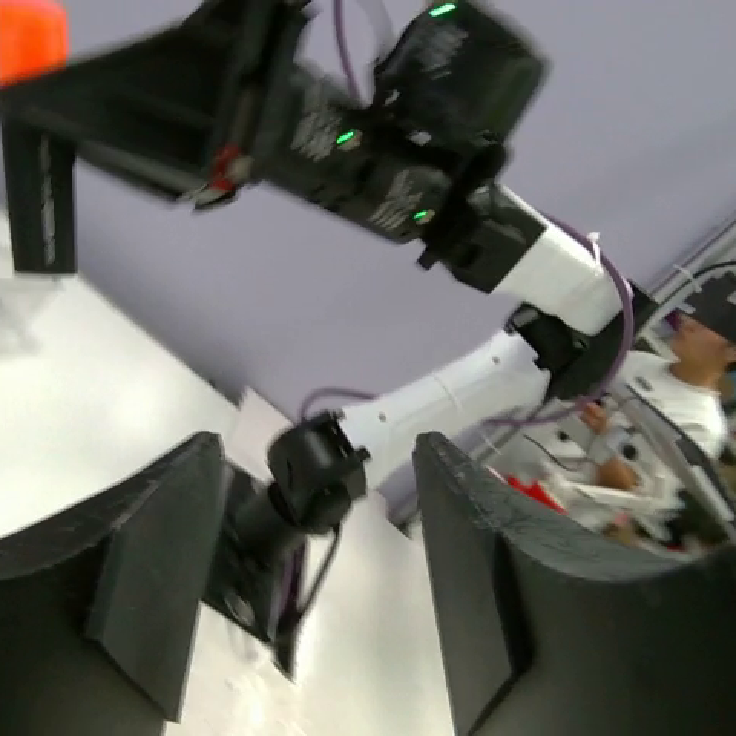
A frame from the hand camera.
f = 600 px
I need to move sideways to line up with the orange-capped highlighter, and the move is 103 millimeters to the left.
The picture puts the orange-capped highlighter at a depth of 211 millimeters.
